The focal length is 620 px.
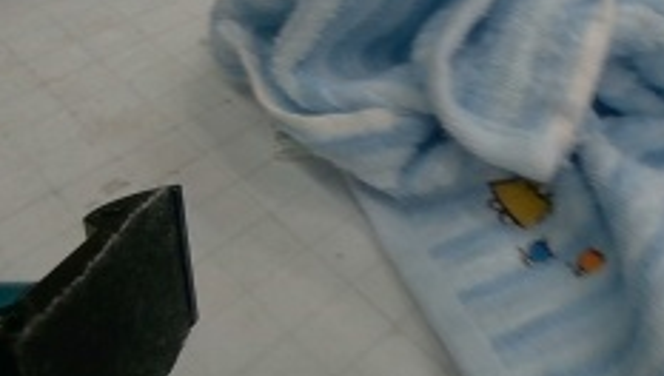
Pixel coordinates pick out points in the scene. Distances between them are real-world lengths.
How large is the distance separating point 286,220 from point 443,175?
5.4 centimetres

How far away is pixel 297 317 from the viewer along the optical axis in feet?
0.598

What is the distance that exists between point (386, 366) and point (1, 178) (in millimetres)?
149

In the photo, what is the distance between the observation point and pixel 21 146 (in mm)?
236

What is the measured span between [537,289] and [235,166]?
0.111 metres

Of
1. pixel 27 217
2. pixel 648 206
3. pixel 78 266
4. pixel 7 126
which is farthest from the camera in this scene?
pixel 7 126

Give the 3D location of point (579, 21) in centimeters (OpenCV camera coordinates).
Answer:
(7.1, -4.8, 17.0)

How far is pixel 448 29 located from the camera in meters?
0.175

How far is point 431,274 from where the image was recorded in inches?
7.45

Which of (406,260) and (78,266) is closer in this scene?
(78,266)

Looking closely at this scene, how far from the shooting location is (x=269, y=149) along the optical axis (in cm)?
23.0

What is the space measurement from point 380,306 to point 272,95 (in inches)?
2.92

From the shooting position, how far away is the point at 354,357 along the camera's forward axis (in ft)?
0.566

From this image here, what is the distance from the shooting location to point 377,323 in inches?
7.06

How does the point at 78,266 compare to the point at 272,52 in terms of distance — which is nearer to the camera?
the point at 78,266

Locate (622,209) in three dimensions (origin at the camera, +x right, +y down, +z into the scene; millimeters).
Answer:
(92, 7, 188)

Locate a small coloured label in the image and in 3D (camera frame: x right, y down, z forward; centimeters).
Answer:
(520, 200), at (6.4, 0.4, 20.5)

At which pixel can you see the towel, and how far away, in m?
(531, 118), 0.166 m

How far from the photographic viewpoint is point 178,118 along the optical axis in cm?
24.4
